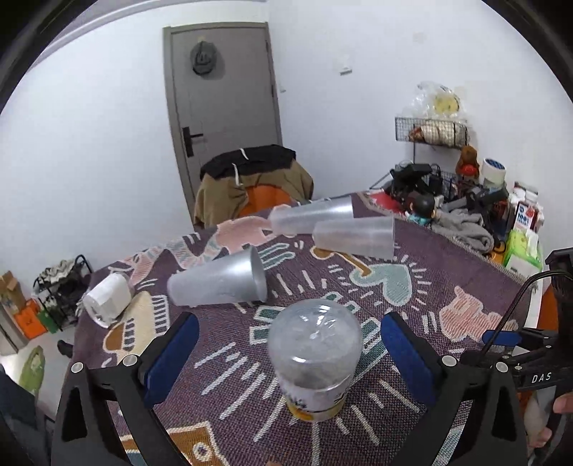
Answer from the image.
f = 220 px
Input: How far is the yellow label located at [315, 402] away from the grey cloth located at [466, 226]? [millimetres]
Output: 503 millimetres
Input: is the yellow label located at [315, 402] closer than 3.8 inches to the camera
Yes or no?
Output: No.
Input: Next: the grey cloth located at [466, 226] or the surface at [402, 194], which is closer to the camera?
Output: The grey cloth located at [466, 226] is closer.
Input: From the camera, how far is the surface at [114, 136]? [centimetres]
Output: 105.3 centimetres, roughly.
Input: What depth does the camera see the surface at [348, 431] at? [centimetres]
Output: The depth is 15.5 centimetres.
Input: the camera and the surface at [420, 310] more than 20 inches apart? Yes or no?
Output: No.
